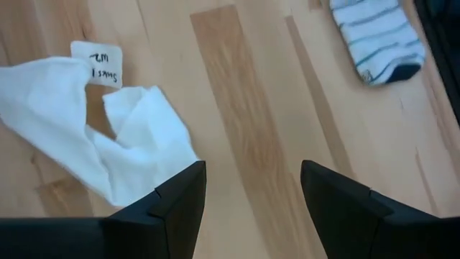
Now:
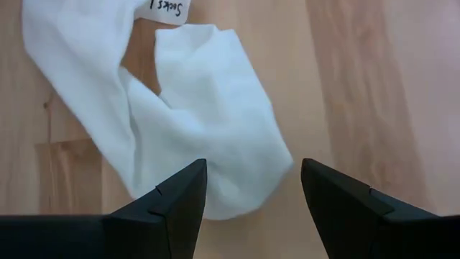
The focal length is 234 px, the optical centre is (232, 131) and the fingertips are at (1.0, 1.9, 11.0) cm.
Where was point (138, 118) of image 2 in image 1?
[106, 158]
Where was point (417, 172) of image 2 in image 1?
[280, 155]
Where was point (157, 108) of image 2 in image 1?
[117, 150]
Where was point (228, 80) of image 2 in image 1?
[159, 124]
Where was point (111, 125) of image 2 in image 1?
[87, 166]
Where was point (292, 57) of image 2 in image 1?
[198, 96]
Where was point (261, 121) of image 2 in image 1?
[183, 147]
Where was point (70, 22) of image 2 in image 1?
[37, 101]
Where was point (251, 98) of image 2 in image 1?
[174, 132]
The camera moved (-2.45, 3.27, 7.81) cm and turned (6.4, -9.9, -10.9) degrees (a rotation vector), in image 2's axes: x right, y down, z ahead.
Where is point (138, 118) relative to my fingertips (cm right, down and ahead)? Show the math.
Match in image 1: (106, 158)
Lens distortion: small
Without the rotation = (106, 158) rotated by (-6.4, 9.9, 10.9) degrees = (148, 162)
Shift in y = 162 - 118 = 44 px
Pixels from centre = 162 - 131 = 31 px
Depth = (focal length * move down - pixels from centre * move ahead) / shift = (234 * 3.27 - 31 * 7.81) / 44 = (765.18 - 242.11) / 44 = 523.07 / 44 = 11.9 cm
Right of the camera = (x - centre x) * depth / focal length = (138 - 232) * 11.9 / 234 = -4.8 cm
Down from the camera = (y - centre y) * depth / focal length = (118 - 131) * 11.9 / 234 = -0.7 cm
Offset = (right, down, depth) - fingertips = (-4.8, -0.7, 11.9) - (1.0, 1.9, 11.0) = (-5.8, -2.6, 0.9) cm
Is that point where the fingertips would close? no
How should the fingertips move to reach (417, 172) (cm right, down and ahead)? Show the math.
Match in image 1: (280, 155)
Lens distortion: small
Without the rotation = (280, 155) rotated by (-6.4, 9.9, 10.9) degrees = (317, 197)
Shift in x = 317 - 417 = -100 px
Pixels from centre = 317 - 232 = 85 px
Depth = (focal length * move right - pixels from centre * move ahead) / shift = (234 * (-2.45) - 85 * 7.81) / (-100) = (-573.3 - 663.85) / (-100) = -1237.15 / (-100) = 12.4 cm
Right of the camera ≈ 10.0 cm
Down from the camera ≈ 2.2 cm
Offset = (right, down, depth) - fingertips = (10.0, 2.2, 12.4) - (1.0, 1.9, 11.0) = (9.0, 0.3, 1.4) cm
Is that point where the fingertips would close? no
